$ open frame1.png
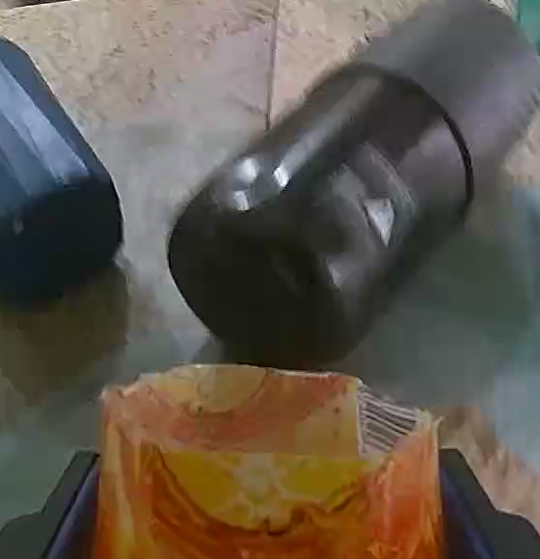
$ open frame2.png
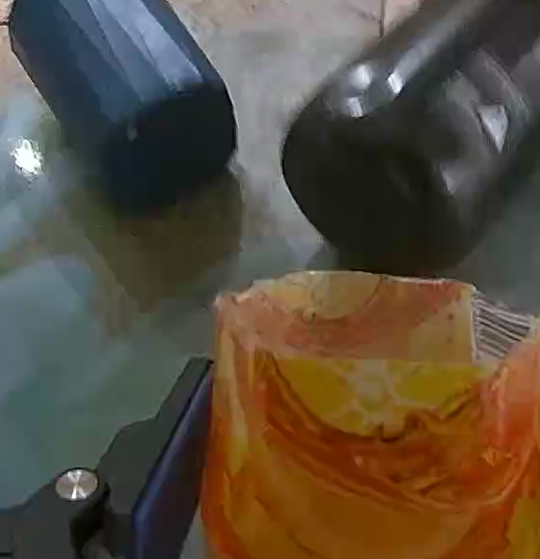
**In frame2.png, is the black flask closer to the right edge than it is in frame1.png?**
Yes.

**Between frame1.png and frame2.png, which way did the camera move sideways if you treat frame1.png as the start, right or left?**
Left.

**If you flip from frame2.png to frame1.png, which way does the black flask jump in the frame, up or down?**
Down.

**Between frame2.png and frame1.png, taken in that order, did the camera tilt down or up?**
Up.

